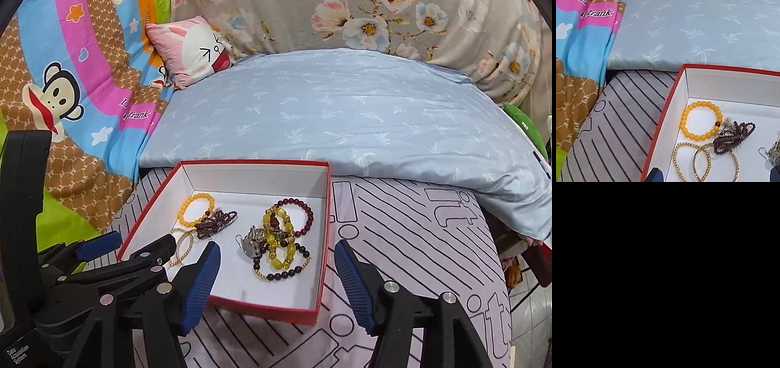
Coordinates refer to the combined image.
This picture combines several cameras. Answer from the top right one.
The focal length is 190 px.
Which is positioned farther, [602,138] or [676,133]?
[602,138]

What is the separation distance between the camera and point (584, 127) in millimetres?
289

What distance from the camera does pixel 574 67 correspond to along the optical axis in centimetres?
34.9

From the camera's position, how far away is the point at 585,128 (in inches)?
11.30

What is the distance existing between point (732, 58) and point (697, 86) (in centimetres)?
8.0

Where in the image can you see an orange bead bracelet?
(700, 118)

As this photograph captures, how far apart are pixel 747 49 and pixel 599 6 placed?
16.14 inches

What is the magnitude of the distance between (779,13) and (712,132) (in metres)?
0.42

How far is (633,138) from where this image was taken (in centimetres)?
25.4

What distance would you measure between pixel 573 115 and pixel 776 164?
0.34 m

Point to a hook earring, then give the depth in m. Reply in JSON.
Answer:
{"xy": [763, 151], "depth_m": 0.203}

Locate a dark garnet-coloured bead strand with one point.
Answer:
[734,136]

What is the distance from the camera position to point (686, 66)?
25.5 cm

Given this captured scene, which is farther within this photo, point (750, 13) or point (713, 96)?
point (750, 13)

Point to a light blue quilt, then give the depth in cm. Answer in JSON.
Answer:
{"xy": [761, 20], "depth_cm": 39.4}

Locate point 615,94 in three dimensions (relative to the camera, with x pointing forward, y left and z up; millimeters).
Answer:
(329, 94, -5)

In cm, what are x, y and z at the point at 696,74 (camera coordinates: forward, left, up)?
(25.8, -3.9, 2.3)

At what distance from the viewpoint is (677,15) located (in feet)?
1.48

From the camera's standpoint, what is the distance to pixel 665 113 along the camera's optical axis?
0.20 m

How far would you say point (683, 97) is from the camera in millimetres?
266

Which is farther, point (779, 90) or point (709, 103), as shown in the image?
point (709, 103)
